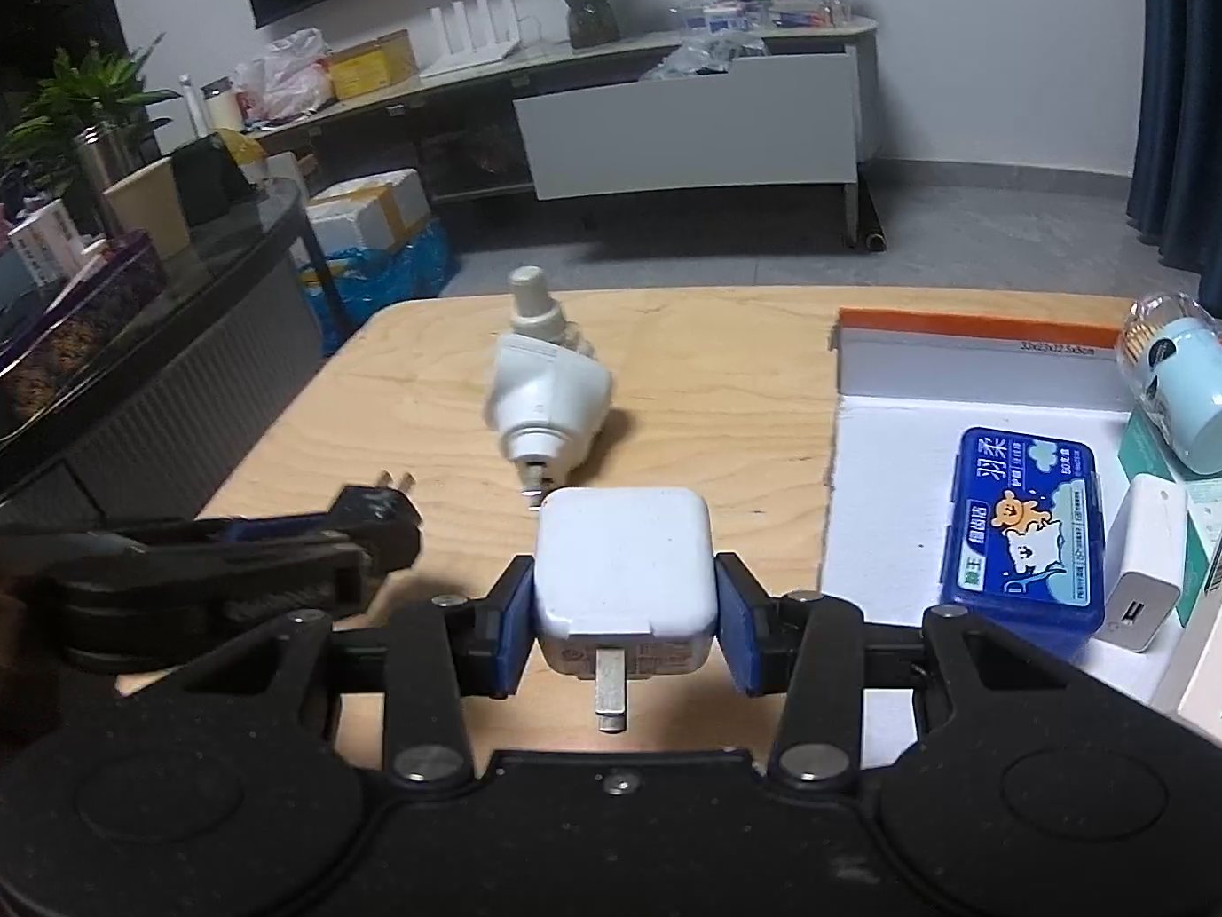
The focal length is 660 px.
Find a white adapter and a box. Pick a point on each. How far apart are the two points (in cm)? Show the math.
White adapter: at (624, 572), depth ~ 12.7 cm
Box: at (884, 483), depth ~ 26.9 cm
Difference in the image plane ~ 11.2 cm
Depth difference = 26.9 - 12.7 = 14.2 cm
Straight-line distance = sqrt(difference in the image plane**2 + depth difference**2) = sqrt(11.2**2 + 14.2**2) = 18.1 cm
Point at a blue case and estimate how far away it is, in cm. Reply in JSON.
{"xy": [1030, 536], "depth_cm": 19.2}
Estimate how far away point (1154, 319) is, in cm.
20.5
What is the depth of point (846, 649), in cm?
8.2
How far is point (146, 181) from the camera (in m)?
0.556
